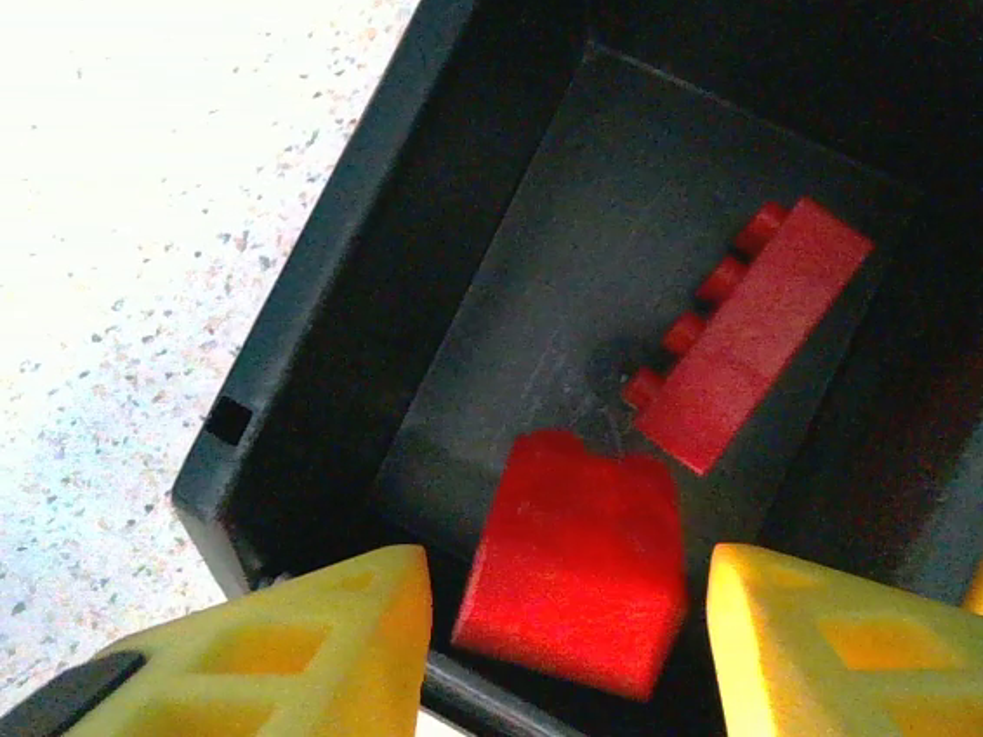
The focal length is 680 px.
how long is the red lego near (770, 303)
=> 6.3 centimeters.
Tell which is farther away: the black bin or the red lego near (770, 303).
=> The black bin.
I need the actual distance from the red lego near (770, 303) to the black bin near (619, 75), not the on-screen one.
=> 8.0 centimeters.
